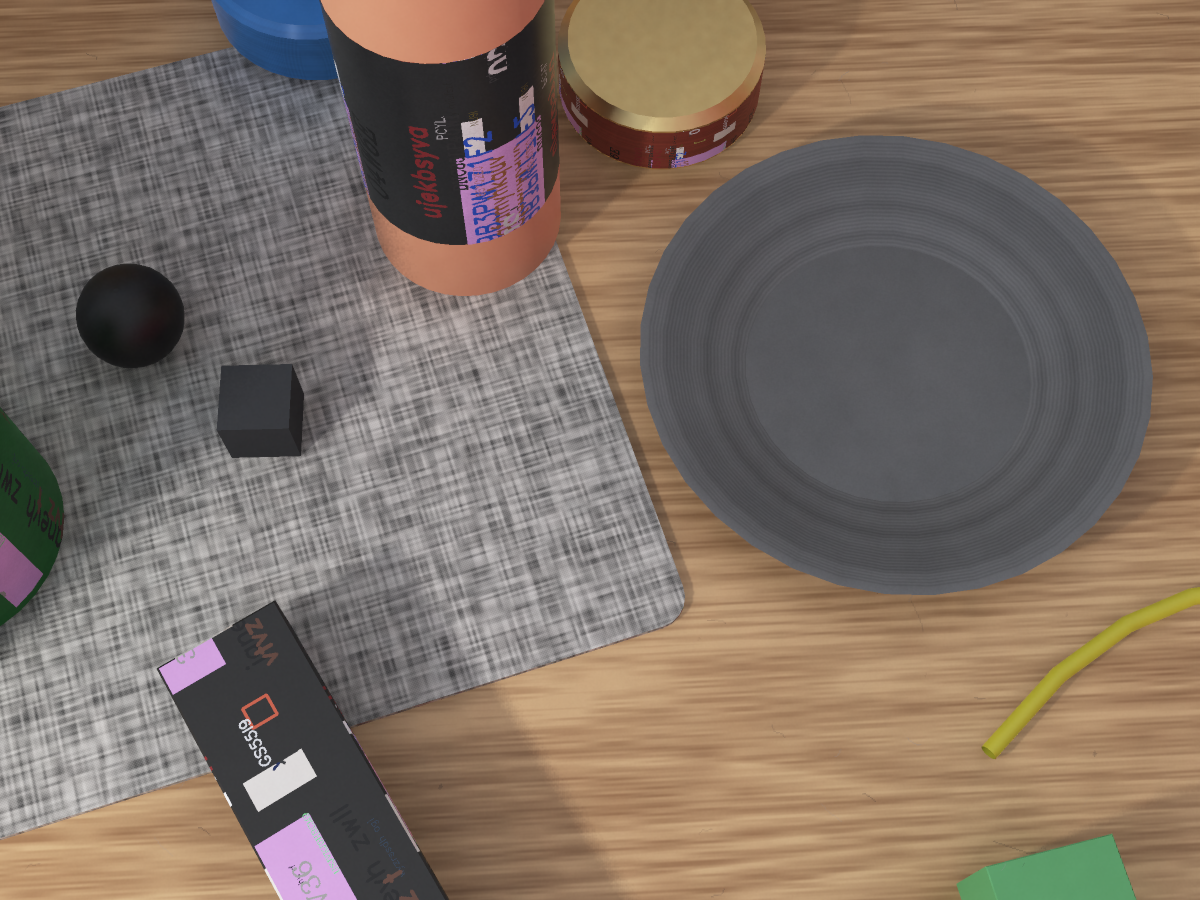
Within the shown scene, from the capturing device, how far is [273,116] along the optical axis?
0.651 m

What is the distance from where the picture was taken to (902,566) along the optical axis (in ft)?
1.839

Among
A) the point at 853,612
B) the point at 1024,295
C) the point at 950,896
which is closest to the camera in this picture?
the point at 950,896

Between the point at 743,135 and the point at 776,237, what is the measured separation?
57mm

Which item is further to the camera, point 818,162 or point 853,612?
point 818,162

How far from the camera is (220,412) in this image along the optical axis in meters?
0.569

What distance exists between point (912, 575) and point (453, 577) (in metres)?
0.167

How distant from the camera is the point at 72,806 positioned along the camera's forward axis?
0.539m

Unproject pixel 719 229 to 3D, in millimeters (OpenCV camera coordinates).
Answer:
(47, -87, 615)

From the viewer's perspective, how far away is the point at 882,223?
62.7cm

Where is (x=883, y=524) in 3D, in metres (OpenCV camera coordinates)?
(0.105, 0.028, 0.576)

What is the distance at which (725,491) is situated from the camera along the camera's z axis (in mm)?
571

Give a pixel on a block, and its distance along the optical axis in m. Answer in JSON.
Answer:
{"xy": [260, 410], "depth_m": 0.570}

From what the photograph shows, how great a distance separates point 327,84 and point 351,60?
0.168 metres

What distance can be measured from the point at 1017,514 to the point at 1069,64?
0.712 ft

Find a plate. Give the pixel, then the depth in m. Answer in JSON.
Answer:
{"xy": [896, 365], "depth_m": 0.606}

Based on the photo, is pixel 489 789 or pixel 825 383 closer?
pixel 489 789

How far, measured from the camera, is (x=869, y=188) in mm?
627

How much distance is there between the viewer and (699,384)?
1.947 feet
